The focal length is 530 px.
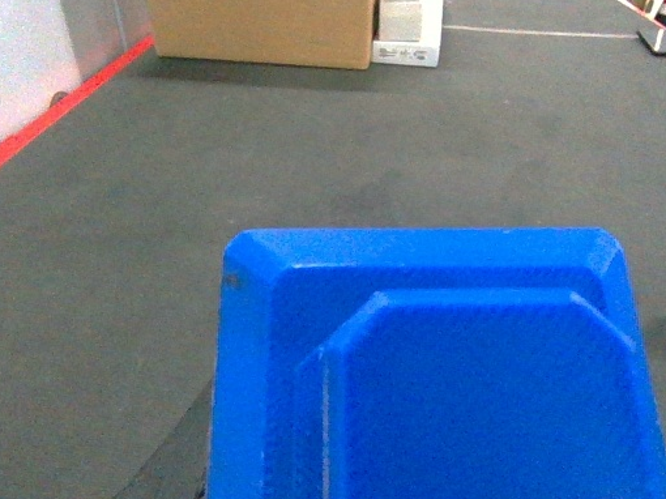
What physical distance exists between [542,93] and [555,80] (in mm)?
89

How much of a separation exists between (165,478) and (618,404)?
57mm

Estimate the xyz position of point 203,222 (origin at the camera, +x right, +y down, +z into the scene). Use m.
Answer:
(-0.162, -0.034, 0.663)

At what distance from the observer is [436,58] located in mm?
1103

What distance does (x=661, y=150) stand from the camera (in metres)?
0.831

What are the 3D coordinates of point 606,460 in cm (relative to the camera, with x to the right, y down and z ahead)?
(3.2, 2.5, 6.2)

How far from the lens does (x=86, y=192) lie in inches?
28.24

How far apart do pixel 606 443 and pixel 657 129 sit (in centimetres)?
100.7

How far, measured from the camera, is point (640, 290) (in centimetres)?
55.7

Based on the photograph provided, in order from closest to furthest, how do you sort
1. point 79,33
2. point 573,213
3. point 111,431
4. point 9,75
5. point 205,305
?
point 111,431
point 205,305
point 573,213
point 9,75
point 79,33

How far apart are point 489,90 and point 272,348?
3.467ft

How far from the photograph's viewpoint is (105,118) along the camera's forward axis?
2.967ft

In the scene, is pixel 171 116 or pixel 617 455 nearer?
pixel 617 455

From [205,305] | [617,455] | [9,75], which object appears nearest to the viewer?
[617,455]

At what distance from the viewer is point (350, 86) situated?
3.347 ft

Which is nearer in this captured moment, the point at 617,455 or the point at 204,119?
the point at 617,455

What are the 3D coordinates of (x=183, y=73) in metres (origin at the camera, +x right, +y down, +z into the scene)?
(-0.304, -0.358, 1.068)

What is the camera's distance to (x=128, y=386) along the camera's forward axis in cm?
46.4

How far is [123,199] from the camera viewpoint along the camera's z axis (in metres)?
0.705

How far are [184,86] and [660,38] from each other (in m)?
1.139

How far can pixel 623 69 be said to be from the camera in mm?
1122

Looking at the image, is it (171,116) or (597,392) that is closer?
(597,392)

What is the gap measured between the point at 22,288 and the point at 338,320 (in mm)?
600
